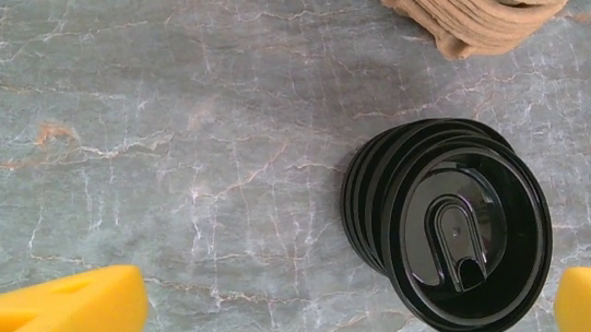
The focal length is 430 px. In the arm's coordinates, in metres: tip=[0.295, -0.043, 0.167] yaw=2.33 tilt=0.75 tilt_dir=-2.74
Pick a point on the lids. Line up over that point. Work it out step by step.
Lids: at (453, 230)
Going straight down, the gripper lands at: (265, 255)
Offset right in the picture ≈ 0.085 m
Offset up in the picture ≈ 0.011 m
Picture right, in the arm's axes = (cos(yaw), sin(yaw)) = (cos(2.33), sin(2.33)) = (-0.688, 0.725)
Picture up, in the arm's axes = (-sin(yaw), cos(yaw)) = (-0.725, -0.688)
Move = offset right × picture right + offset up × picture up = 0.085 × (-0.688, 0.725) + 0.011 × (-0.725, -0.688) = (-0.066, 0.054) m
New position = tip + move = (0.295, -0.043) + (-0.066, 0.054) = (0.229, 0.011) m
Length of the move = √((-0.066)² + 0.054²) = 0.085 m
Lined up already (within 0.02 m)? 0.085 ≥ 0.02, so no
